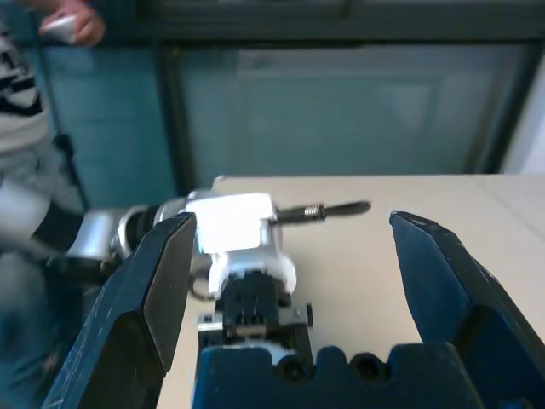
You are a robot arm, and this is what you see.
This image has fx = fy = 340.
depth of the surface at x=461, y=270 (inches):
3.4
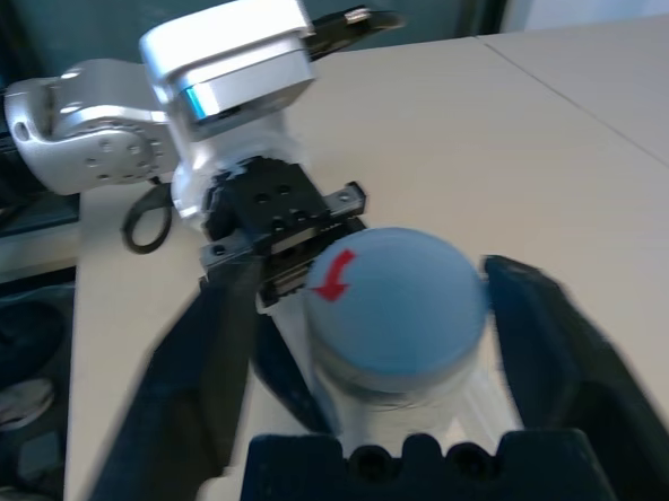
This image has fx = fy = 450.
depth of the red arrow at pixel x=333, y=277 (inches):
5.1
